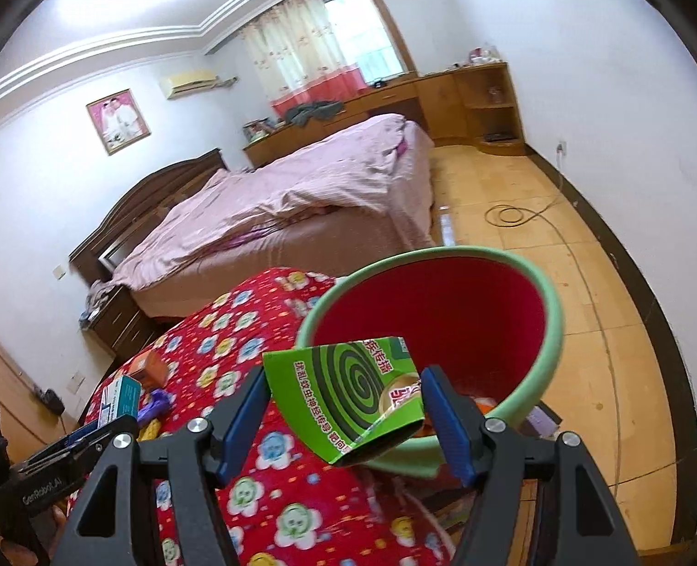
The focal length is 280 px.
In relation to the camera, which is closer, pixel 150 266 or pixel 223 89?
pixel 150 266

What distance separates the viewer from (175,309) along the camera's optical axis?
1.466 m

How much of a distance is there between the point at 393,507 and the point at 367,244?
742 millimetres

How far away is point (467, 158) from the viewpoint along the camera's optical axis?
2138 mm

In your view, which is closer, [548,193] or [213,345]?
[213,345]

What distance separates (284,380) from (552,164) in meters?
1.933

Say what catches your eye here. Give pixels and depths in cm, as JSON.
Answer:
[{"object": "green packet", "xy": [353, 392], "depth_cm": 10.9}, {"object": "bin", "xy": [546, 346], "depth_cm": 15.4}]

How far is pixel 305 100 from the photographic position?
117.07 inches

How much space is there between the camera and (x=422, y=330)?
35.9 cm

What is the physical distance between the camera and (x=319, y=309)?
0.301 metres

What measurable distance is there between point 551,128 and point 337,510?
6.100ft

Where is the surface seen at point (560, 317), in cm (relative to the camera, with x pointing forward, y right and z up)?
(16.6, 15.8, -2.3)

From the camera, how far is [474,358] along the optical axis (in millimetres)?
348

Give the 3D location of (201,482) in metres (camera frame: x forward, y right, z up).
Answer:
(0.049, -0.036, -0.048)

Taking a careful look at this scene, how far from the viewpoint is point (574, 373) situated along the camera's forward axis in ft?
1.925

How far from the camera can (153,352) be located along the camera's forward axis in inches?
13.74

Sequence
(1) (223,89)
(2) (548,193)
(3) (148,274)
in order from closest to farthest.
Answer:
(2) (548,193) < (3) (148,274) < (1) (223,89)

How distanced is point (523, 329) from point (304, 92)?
3.668m
